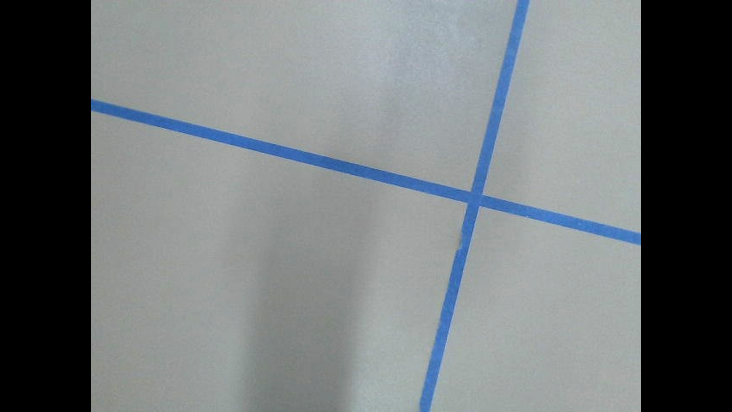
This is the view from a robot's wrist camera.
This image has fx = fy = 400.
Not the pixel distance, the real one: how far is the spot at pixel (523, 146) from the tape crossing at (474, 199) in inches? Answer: Somewhere around 2.4 in.
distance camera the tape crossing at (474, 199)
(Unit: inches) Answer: I'd estimate 13.4 in.
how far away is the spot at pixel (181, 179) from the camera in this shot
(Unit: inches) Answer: It's 13.8 in away.
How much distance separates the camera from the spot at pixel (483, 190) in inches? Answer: Close to 13.4 in.
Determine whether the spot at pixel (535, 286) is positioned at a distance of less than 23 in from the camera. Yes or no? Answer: Yes
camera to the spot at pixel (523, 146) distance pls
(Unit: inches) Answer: It's roughly 13.4 in from the lens.
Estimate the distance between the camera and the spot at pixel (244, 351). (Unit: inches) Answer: Depth: 13.5 in.
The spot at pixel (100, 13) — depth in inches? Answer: Somewhere near 14.1 in.
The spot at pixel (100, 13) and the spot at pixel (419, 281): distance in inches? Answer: Roughly 14.7 in in a straight line.
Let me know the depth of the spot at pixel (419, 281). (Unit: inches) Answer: Estimated at 13.4 in.
